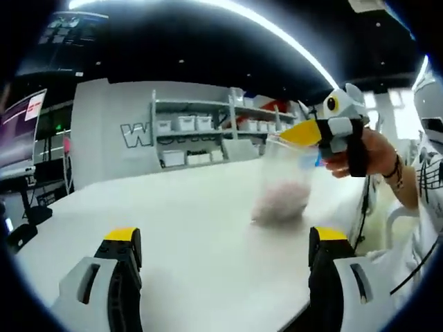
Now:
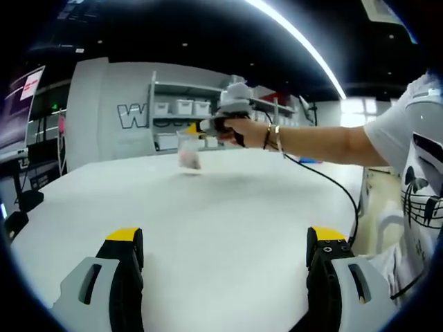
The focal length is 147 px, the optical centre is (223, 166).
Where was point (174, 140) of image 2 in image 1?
[179, 157]
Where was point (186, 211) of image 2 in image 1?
[190, 223]
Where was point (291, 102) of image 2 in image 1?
[292, 108]
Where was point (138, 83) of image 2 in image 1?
[139, 102]
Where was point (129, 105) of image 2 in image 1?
[132, 124]
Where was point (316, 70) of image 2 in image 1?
[312, 73]
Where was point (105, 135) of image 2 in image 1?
[110, 155]
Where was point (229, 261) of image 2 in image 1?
[229, 266]
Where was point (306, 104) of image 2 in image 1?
[305, 108]
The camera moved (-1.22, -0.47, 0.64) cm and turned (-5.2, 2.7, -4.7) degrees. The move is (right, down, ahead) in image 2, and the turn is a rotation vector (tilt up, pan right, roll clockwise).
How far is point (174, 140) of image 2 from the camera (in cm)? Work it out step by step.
Match in image 1: (179, 157)
Lens distortion: small
Without the rotation = (179, 157) rotated by (5.2, -2.7, 4.7) degrees = (172, 139)
Parallax in x = 172 - 174 = -2 px, too small to triangulate
Depth ≈ 245.8 cm
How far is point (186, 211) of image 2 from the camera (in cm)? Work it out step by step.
Match in image 1: (190, 223)
Lens distortion: too large to triangulate
Depth ≈ 20.7 cm
